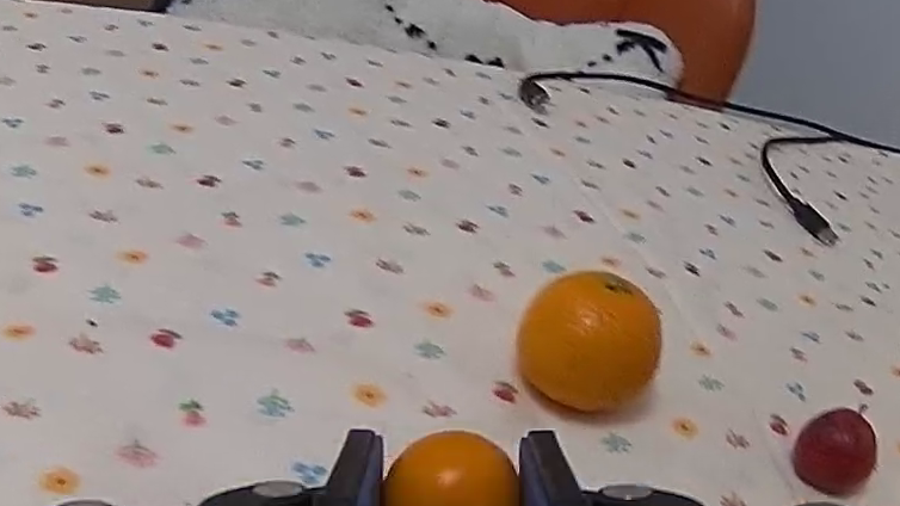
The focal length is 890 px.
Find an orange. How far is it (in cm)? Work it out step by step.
Position in the image: (593, 331)
Edge pixels: (517, 341), (660, 341)
Apparent span = 660 - 517 = 143 px
Physical span ≈ 3.8 cm
Distance = focal length × physical span / apparent span = 890 × 3.8 / 143 = 23.7 cm
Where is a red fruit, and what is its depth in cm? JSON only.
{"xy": [832, 455], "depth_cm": 23.0}
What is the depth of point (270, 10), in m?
0.724
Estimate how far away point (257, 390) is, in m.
0.210
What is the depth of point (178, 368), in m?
0.208
